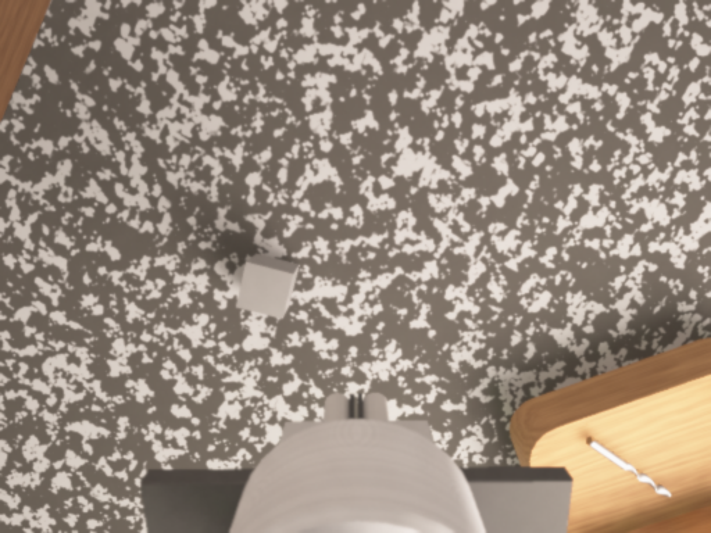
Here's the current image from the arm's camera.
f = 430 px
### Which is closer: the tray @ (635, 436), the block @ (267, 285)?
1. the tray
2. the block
2

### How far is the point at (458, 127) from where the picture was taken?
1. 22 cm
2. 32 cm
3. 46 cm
1

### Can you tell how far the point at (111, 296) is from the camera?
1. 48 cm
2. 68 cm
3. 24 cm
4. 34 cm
3

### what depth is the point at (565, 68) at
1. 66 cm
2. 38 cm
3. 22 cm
3

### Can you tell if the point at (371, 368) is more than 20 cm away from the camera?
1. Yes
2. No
1

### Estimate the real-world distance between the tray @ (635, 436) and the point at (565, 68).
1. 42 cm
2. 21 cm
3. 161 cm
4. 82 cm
2

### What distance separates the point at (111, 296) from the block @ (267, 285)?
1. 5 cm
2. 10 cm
2

